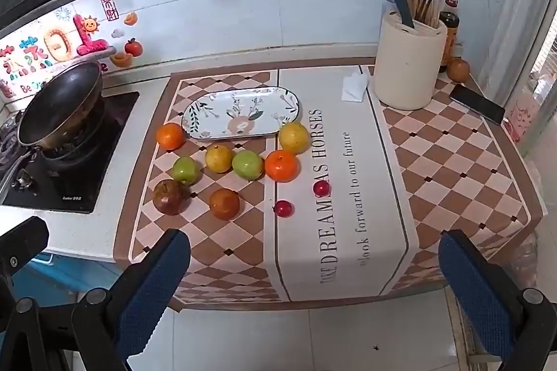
> which is wider irl, the plate at (249, 112) or the yellow fruit at (295, 138)?
The plate
> Which horizontal direction in the frame leads the plate at (249, 112) to the black wok?
Left
> With the yellow fruit at (295, 138) as the goal, is the required motion of the black wok to the left or to the right in the image?
Right
